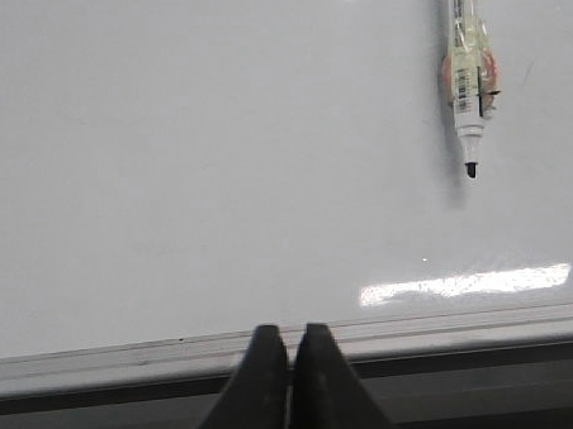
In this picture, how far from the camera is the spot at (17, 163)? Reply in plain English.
Seen from the camera, the spot at (17, 163) lies at a depth of 13.8 inches.

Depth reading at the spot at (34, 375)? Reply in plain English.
Measured from the camera, the spot at (34, 375) is 12.8 inches away.

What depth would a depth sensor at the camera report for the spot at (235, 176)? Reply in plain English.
In this image, the depth of the spot at (235, 176) is roughly 13.5 inches.

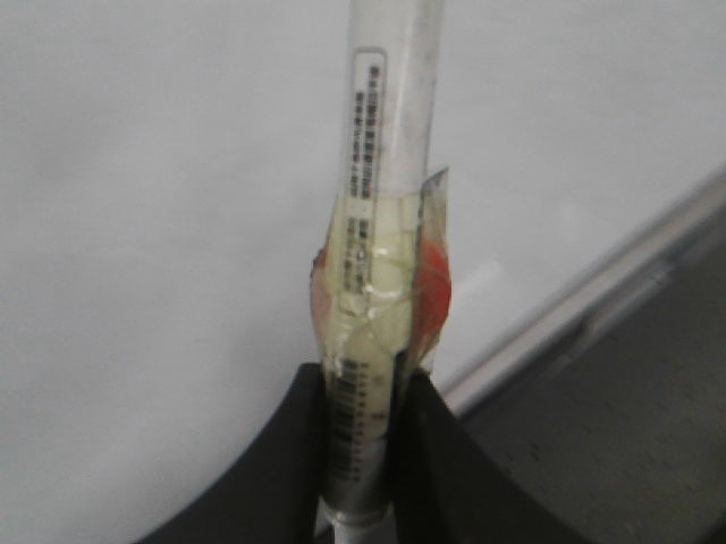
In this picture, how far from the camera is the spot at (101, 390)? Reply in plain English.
Seen from the camera, the spot at (101, 390) lies at a depth of 8.0 inches.

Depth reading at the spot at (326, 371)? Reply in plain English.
Measured from the camera, the spot at (326, 371) is 4.1 inches away.

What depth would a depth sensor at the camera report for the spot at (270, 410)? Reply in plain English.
In this image, the depth of the spot at (270, 410) is roughly 9.2 inches.

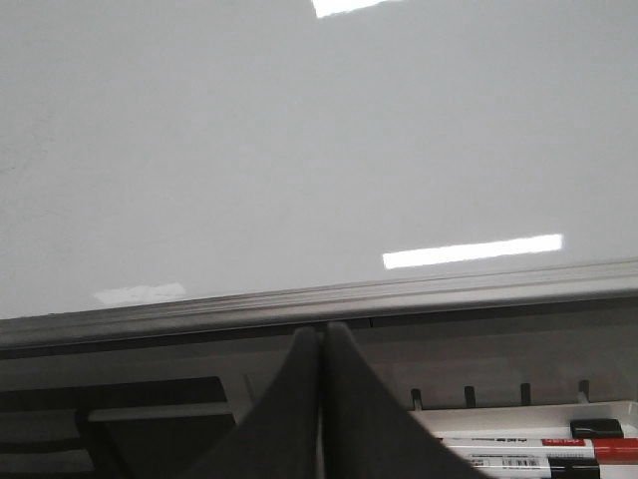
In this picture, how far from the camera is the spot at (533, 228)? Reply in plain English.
Seen from the camera, the spot at (533, 228) lies at a depth of 11.1 inches.

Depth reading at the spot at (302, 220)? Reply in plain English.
Measured from the camera, the spot at (302, 220) is 12.4 inches away.

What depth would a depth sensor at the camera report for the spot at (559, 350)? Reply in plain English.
In this image, the depth of the spot at (559, 350) is roughly 13.1 inches.

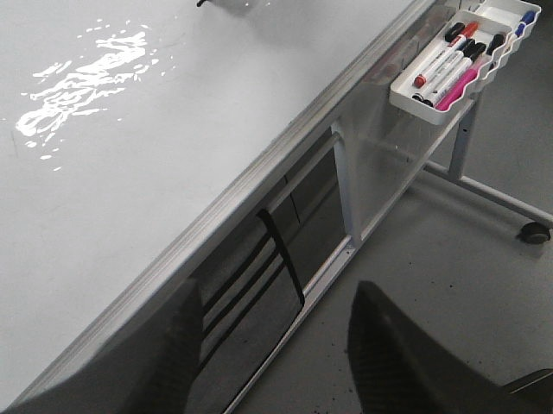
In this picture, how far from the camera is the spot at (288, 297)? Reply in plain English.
Seen from the camera, the spot at (288, 297) lies at a depth of 24.0 inches.

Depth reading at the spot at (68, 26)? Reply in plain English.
Measured from the camera, the spot at (68, 26) is 11.2 inches away.

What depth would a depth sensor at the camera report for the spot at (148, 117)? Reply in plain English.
In this image, the depth of the spot at (148, 117) is roughly 12.4 inches.

